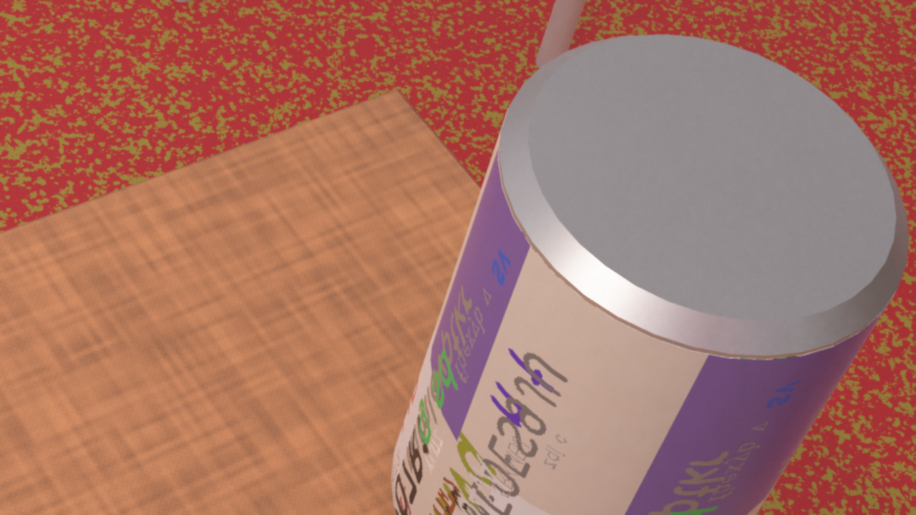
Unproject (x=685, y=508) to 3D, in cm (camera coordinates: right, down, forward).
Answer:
(4.1, 4.5, 33.2)

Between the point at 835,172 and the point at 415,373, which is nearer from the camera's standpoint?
the point at 835,172

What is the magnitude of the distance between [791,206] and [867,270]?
1.7cm

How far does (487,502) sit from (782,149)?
0.283 ft

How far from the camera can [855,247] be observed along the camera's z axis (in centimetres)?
31.1

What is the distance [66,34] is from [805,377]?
154.4 cm

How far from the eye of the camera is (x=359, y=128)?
459 millimetres

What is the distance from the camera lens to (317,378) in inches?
16.03

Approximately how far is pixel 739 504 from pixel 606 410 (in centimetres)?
4.4

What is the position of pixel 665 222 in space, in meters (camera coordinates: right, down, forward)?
(0.035, -0.006, 0.306)

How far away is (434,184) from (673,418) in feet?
0.510

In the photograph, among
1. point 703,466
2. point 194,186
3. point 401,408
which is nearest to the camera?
point 703,466

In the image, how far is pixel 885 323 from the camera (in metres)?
1.755

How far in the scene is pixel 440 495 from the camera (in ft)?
1.177

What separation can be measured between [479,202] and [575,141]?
2.3 centimetres

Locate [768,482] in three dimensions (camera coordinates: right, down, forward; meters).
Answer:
(0.058, 0.042, 0.342)

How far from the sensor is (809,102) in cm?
33.3

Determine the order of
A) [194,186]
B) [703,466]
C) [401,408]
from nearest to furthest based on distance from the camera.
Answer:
[703,466] → [401,408] → [194,186]

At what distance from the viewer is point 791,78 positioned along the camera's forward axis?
1.102 feet

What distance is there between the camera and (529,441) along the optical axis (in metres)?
0.328

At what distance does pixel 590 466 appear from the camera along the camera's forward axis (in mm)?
324

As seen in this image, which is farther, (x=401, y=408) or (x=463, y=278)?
(x=401, y=408)
